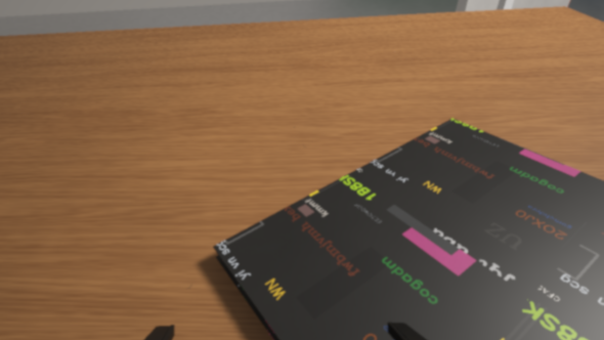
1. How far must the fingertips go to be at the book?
approx 87 mm
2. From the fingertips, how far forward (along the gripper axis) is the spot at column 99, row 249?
79 mm ahead.
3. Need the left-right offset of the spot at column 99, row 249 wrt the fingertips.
From here, 104 mm to the left.
